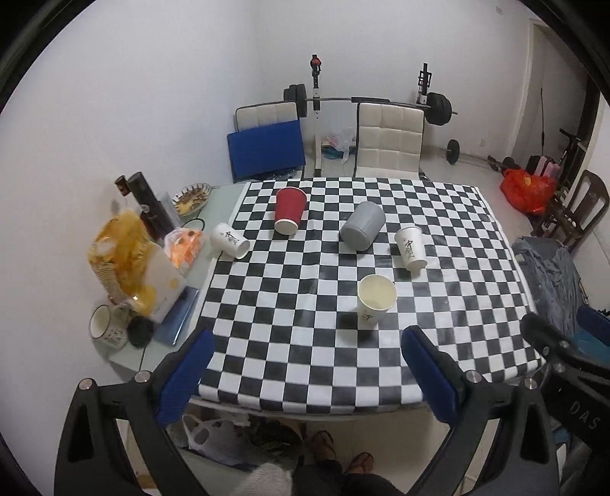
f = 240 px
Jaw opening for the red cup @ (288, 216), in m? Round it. 0.07 metres
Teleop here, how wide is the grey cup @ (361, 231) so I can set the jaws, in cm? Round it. 8 centimetres
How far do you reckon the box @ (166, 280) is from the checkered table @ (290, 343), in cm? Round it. 31 centimetres
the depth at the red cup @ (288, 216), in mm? 587 millimetres
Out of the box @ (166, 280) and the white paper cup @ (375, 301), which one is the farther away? the box
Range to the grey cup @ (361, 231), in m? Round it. 0.52 metres
